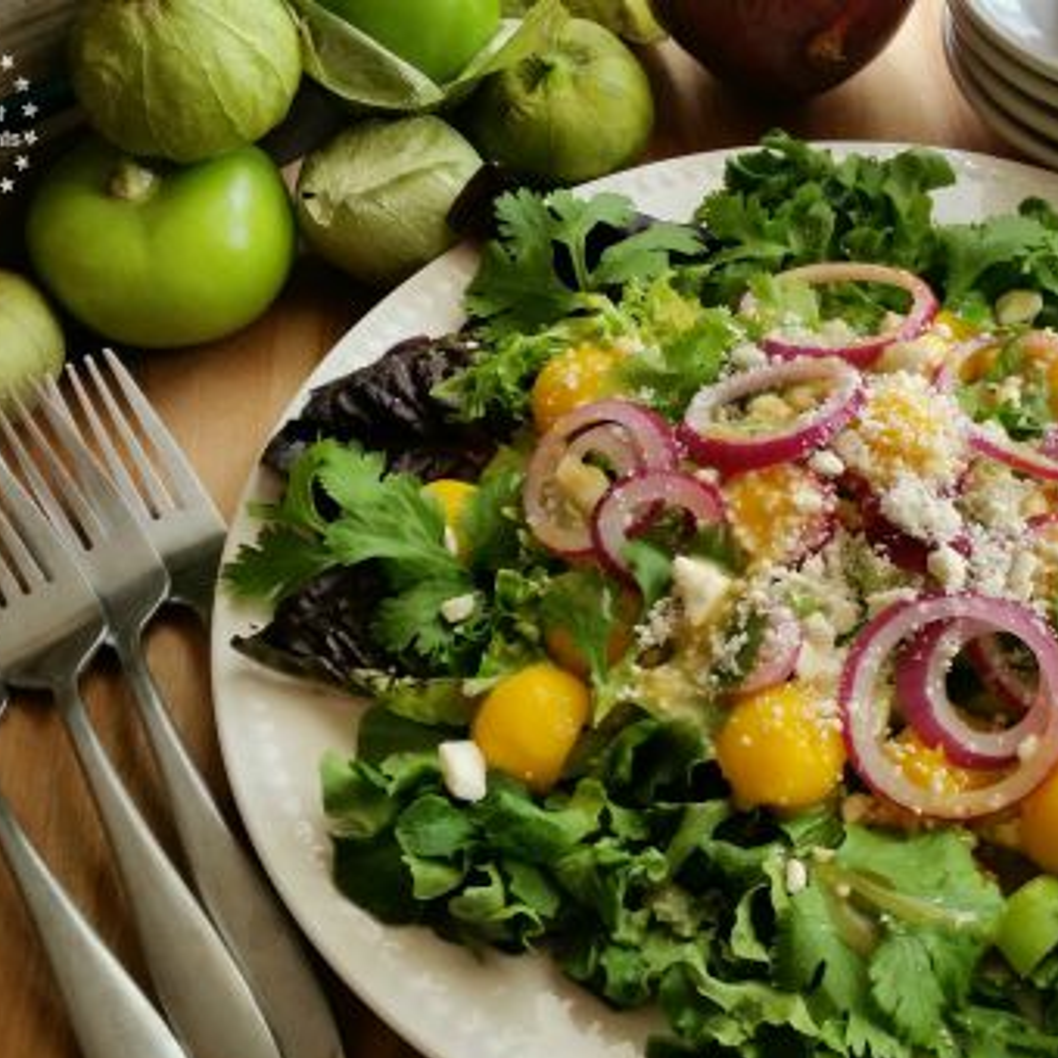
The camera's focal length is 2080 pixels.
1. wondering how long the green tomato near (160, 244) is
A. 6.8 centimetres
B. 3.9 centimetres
A
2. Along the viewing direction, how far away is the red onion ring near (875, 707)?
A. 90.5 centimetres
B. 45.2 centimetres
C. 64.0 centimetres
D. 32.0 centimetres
B
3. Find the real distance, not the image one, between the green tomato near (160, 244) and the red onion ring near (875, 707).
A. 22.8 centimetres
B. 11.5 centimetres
A
